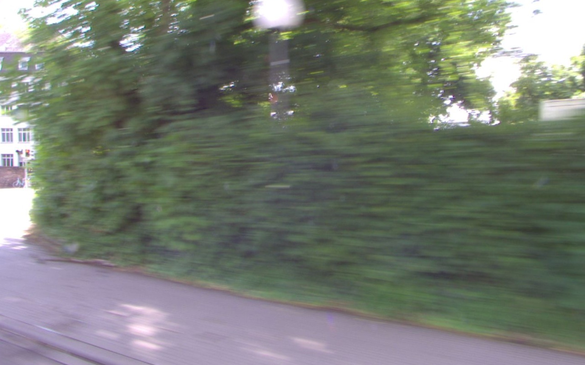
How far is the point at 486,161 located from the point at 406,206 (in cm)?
86

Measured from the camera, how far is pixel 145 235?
7274mm

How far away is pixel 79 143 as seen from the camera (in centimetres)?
825

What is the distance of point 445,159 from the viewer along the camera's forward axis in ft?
14.7

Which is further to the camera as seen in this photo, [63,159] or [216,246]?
[63,159]

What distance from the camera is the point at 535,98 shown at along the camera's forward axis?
3645cm

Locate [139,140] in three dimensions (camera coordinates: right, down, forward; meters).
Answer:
(-2.56, -0.67, 7.50)

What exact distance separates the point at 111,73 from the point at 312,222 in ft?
14.0

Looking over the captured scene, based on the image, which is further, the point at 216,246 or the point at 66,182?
the point at 66,182

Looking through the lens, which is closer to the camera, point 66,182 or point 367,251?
point 367,251

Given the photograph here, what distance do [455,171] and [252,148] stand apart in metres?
2.54

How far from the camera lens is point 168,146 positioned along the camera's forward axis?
22.0 feet

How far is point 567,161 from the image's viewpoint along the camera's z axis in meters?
3.82

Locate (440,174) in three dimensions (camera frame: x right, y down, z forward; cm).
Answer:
(147, -7, 445)

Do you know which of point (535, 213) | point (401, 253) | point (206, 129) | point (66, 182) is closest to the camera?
point (535, 213)

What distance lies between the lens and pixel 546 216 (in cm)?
404

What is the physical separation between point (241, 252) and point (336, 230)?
65.1 inches

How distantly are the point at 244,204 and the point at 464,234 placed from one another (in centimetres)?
274

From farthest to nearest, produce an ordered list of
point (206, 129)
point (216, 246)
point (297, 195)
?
point (206, 129)
point (216, 246)
point (297, 195)

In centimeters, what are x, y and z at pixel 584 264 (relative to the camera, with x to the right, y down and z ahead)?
(251, 68, 382)

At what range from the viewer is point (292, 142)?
5.16m

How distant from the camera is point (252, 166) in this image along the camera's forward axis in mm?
5680

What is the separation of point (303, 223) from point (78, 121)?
4784 mm
